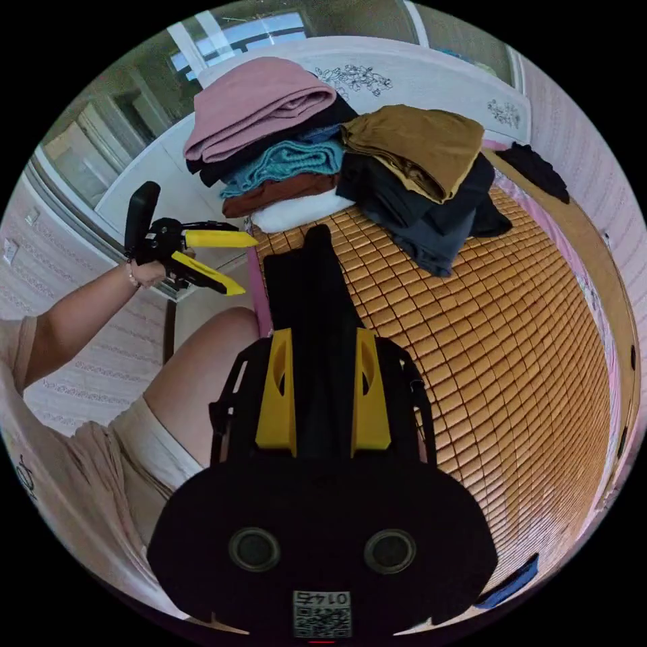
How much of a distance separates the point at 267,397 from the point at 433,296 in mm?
374

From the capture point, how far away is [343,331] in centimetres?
34.8

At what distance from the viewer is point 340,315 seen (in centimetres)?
35.9

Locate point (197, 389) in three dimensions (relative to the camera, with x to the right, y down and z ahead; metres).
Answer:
(-0.251, 0.114, 0.311)

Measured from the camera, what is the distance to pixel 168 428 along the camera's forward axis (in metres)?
0.250

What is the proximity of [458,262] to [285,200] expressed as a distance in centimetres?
43.2

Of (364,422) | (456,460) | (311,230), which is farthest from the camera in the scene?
(311,230)

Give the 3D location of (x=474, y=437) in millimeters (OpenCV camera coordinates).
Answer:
(270, 192, 246)

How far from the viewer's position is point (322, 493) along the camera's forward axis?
0.132ft

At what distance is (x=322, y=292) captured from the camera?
0.382 metres

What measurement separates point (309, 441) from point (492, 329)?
1.368 ft

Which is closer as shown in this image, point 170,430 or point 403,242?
point 170,430

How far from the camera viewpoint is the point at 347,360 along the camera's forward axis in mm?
331

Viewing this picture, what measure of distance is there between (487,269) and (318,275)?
0.403m

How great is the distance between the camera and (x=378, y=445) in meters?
0.058

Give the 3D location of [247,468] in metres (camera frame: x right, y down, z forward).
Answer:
(-0.023, 0.041, 0.045)

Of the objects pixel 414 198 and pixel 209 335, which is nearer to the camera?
pixel 414 198

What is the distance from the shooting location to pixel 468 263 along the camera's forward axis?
0.349m

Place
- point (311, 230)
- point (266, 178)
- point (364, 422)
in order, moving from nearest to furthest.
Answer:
point (364, 422) < point (266, 178) < point (311, 230)

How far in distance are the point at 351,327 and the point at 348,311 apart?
3.5cm

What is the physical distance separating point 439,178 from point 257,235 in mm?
494

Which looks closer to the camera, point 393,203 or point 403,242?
point 393,203

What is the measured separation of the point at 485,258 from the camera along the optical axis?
1.129 feet
